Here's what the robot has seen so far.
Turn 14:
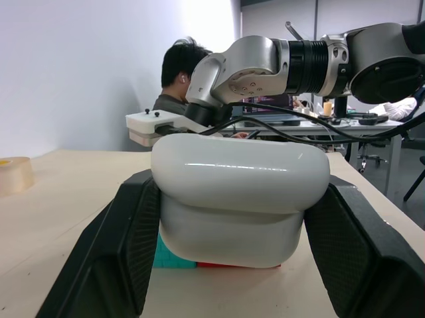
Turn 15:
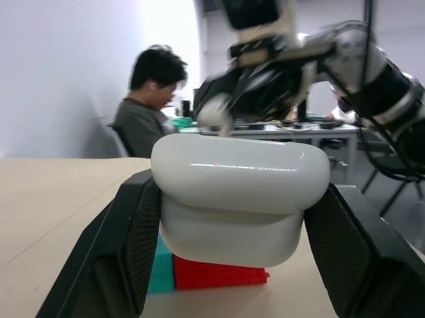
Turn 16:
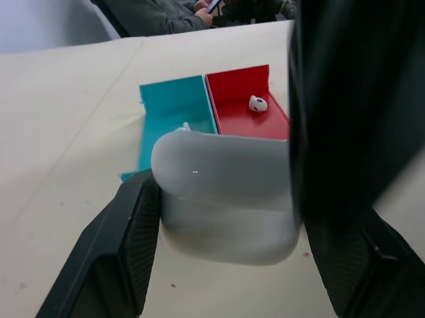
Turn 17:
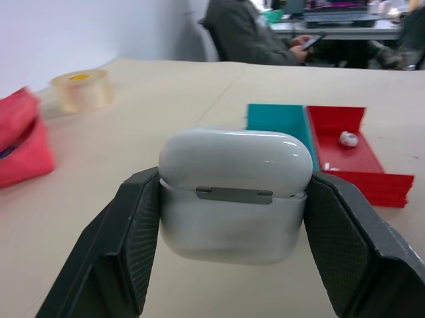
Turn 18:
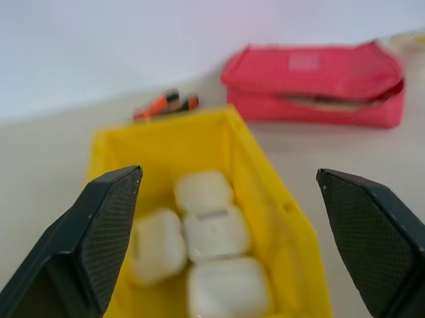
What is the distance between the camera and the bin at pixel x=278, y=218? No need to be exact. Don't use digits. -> Fifteen centimetres.
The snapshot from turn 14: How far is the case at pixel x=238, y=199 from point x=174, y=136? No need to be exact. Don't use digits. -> Three centimetres.
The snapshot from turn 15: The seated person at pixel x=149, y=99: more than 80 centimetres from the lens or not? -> Yes.
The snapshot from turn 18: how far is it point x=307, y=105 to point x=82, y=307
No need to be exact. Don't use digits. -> Thirty-five centimetres.
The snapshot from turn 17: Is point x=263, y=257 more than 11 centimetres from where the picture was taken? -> No.
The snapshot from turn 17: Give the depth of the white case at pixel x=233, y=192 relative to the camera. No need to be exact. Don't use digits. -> Eight centimetres.
